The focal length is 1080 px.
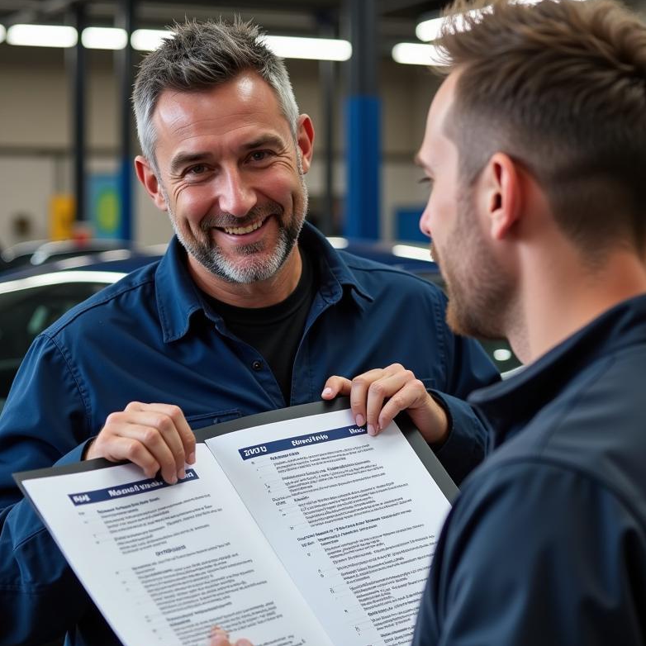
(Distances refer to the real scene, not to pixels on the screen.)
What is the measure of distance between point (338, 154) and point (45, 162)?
5.70 m

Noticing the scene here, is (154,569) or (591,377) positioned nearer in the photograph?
(591,377)

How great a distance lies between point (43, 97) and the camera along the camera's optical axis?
1962 centimetres

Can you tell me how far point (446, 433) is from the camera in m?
1.68

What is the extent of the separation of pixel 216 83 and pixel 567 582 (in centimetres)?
111

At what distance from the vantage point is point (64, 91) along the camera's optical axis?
1978 cm

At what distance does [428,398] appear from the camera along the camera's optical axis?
163cm

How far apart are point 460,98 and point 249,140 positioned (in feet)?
2.30

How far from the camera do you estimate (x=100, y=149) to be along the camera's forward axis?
65.8ft

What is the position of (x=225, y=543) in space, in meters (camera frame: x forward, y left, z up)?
(1.37, 0.13, -0.28)

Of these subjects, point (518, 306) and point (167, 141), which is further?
point (167, 141)

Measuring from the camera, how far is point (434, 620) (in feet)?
3.20

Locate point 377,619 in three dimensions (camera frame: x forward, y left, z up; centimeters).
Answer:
(141, -7, -39)

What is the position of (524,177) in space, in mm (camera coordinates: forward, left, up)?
(1009, -188, 136)

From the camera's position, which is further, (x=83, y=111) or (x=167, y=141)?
(x=83, y=111)

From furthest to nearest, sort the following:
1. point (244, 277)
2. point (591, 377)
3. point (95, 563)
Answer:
point (244, 277)
point (95, 563)
point (591, 377)

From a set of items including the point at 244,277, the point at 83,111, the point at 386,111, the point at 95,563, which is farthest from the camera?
the point at 386,111

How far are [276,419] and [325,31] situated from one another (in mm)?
14906

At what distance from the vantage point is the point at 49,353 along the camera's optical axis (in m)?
1.61

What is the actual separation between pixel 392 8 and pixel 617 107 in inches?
683

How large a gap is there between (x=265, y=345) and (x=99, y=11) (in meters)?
14.9

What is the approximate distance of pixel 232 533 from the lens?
1.39 metres

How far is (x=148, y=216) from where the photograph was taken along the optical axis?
67.0 ft
